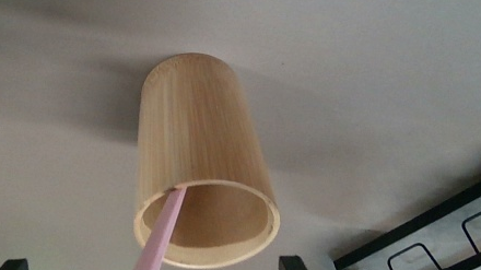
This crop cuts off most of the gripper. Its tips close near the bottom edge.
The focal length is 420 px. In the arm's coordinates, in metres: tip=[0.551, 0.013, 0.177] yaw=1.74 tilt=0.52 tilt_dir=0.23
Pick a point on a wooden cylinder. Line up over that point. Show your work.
Wooden cylinder: pixel (197, 139)
Spot straight below the gripper: (156, 241)
Offset right in the picture ≈ 0.023 m
Offset up in the picture ≈ -0.010 m (measured in the arm's xy plane; from this camera angle, the point appears above the landing spot)
Picture right, in the arm's axes = (cos(yaw), sin(yaw)) = (cos(1.74), sin(1.74)) = (-0.168, 0.986)
Picture up, in the arm's axes = (-sin(yaw), cos(yaw)) = (-0.986, -0.168)
Move = offset right * picture right + offset up * picture up = 0.023 * (-0.168, 0.986) + (-0.010) * (-0.986, -0.168) = (0.006, 0.024) m
Goal = tip + move = (0.551, 0.013) + (0.006, 0.024) = (0.557, 0.037) m
Length of the move = sqrt(0.006^2 + 0.024^2) = 0.025 m
Lined up already (within 0.02 m)? 0.025 >= 0.02, so no
